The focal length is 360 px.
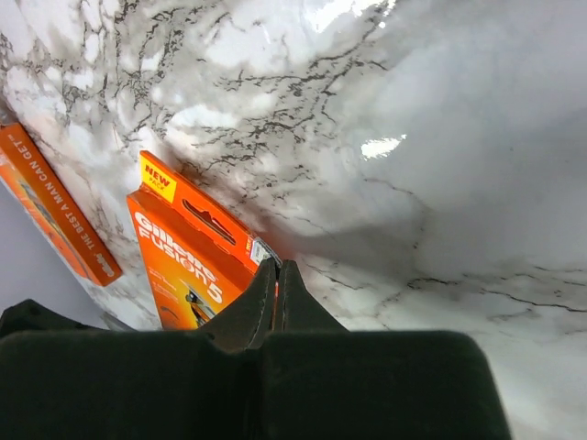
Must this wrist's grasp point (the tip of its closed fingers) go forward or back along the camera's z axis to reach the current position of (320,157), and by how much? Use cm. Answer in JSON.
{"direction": "back", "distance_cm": 2.6}

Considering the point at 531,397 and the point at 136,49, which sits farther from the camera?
the point at 136,49

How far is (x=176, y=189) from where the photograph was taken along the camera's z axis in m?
0.172

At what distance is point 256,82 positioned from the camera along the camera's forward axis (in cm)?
12.2

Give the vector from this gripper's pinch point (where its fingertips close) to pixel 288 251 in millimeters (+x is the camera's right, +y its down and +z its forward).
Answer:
(3, -6, 18)

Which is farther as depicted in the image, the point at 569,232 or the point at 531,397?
the point at 531,397

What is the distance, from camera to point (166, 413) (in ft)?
0.100

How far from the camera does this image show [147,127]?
18.4cm

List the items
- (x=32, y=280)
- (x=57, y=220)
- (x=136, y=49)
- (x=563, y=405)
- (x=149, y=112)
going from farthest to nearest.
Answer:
(x=32, y=280) > (x=57, y=220) > (x=149, y=112) > (x=136, y=49) > (x=563, y=405)

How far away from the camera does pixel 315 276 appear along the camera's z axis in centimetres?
16.5

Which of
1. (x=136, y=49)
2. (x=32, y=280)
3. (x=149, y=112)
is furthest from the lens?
(x=32, y=280)

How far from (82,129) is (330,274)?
0.654 feet

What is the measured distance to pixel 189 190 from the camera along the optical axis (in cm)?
16.6

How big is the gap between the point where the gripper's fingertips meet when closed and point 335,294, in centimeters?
3.0

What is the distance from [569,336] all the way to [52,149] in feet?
1.199

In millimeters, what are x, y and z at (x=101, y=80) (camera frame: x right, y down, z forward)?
(-102, -74, 186)

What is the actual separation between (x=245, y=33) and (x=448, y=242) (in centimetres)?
9.1

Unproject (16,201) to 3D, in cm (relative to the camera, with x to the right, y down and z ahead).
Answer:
(-46.8, -3.5, 59.5)

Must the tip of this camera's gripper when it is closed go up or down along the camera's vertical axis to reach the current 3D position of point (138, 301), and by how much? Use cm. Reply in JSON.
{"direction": "down", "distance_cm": 7.4}

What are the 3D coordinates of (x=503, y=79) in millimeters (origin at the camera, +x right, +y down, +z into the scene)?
(45, -31, 78)

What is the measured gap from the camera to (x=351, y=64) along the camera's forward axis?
0.319 ft

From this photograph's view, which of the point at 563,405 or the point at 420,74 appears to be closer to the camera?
the point at 420,74

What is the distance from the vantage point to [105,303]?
60.6 cm

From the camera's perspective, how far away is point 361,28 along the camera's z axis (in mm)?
90

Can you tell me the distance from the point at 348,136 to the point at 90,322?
2.493ft

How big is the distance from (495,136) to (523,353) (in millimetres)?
75

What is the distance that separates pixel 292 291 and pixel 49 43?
0.675 feet
